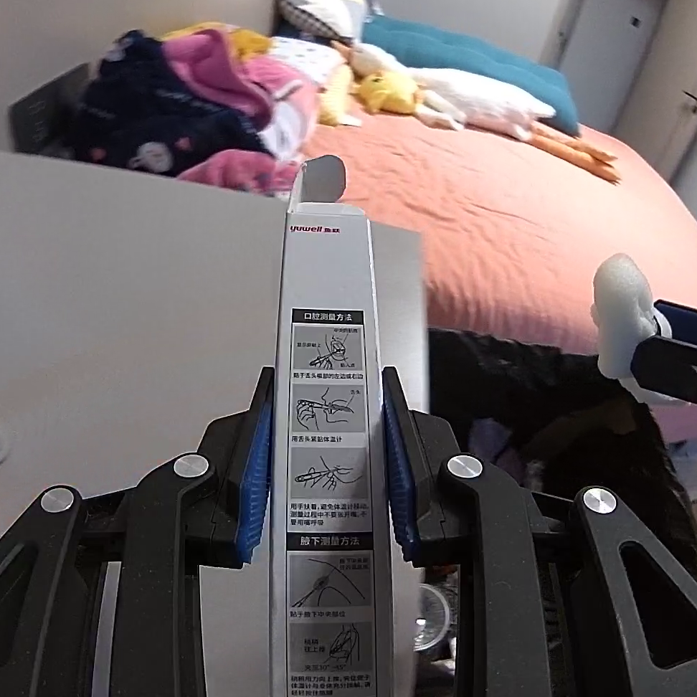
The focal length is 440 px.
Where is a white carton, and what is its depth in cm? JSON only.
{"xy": [330, 583], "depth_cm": 7.6}
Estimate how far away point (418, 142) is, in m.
1.233
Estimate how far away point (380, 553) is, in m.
0.080
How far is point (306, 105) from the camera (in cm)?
88.0
